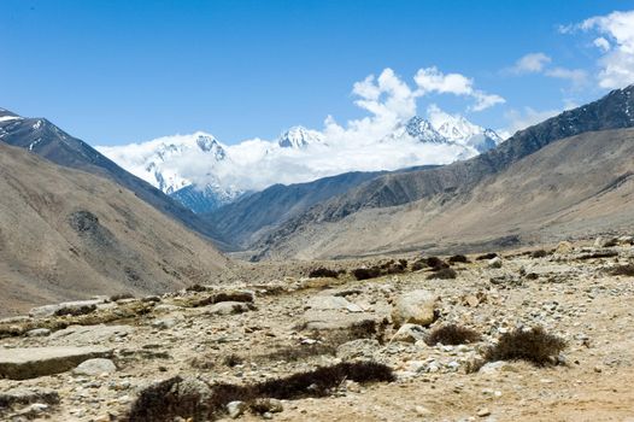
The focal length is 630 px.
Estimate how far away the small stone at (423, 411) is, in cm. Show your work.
Edge pixels: (414, 408), (430, 414)
True span ≈ 33.1 cm
Span in pixels = sqrt((430 - 414)^2 + (414 - 408)^2) = 17 px
Depth = focal length * true span / span in pixels = 630 * 33.1 / 17 = 1226.6 cm
